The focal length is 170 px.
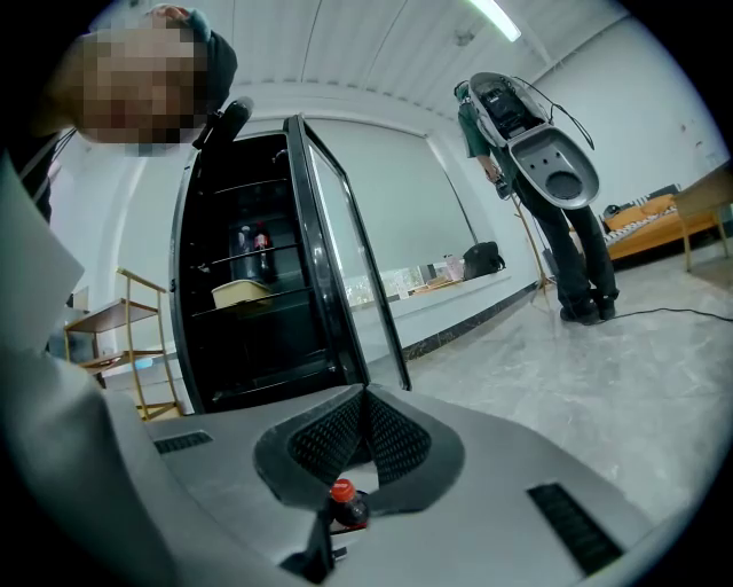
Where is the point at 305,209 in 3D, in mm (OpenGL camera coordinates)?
(-146, 203, -368)

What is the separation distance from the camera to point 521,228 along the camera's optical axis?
197.3 centimetres

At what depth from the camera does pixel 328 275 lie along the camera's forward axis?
386mm

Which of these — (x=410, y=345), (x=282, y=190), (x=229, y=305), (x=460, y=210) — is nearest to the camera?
(x=229, y=305)

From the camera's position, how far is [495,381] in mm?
494

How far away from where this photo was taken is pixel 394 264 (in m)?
1.326

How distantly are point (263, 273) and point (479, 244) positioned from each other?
177.2 centimetres

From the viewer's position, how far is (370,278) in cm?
68.6

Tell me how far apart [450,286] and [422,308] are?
0.332 metres

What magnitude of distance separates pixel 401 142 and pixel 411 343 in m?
2.307

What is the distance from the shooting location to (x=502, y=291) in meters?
1.474

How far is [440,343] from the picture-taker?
1.092m

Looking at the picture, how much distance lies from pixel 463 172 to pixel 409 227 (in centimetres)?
126.0

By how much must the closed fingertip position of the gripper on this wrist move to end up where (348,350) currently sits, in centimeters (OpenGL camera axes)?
(-3.5, -7.0, -27.5)

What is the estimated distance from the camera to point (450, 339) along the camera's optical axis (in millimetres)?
1130

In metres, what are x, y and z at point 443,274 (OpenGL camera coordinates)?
(0.716, 0.200, -1.538)

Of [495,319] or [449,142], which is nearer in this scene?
[495,319]

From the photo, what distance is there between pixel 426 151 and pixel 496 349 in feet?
8.160

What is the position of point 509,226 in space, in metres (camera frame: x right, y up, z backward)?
(1.864, 0.916, -1.812)

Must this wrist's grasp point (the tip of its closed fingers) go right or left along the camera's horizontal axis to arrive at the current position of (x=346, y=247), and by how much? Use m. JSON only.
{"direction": "left", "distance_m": 0.066}

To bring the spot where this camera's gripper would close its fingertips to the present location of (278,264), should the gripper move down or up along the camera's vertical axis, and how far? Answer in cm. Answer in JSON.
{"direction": "up", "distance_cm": 17.5}

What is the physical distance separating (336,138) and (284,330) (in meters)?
1.907

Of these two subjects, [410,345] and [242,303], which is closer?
[242,303]

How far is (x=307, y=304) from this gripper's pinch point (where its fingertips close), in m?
0.532

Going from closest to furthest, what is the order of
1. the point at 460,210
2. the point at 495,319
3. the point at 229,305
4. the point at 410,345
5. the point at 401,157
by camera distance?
the point at 229,305 → the point at 410,345 → the point at 495,319 → the point at 401,157 → the point at 460,210

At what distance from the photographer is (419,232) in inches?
58.79

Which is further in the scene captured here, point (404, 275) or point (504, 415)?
point (404, 275)
